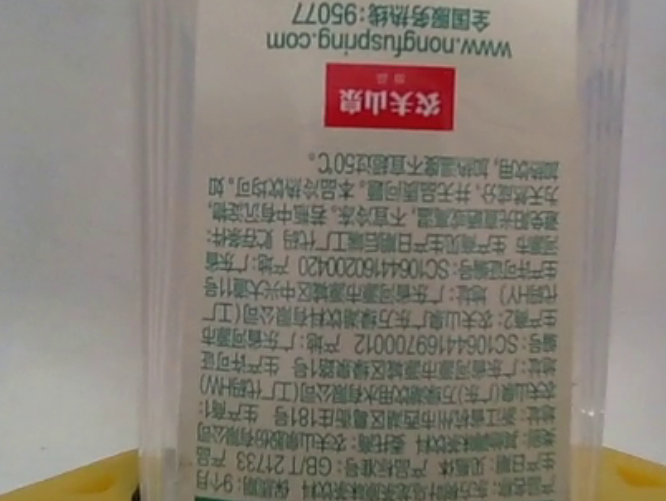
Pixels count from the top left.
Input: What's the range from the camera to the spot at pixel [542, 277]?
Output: 6.3cm.
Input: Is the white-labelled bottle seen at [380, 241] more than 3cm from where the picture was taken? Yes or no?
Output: Yes.
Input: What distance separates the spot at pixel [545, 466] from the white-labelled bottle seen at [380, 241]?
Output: 2.8cm.
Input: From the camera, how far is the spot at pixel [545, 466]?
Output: 6.3cm.
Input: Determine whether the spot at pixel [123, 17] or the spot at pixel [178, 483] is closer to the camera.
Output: The spot at pixel [178, 483].
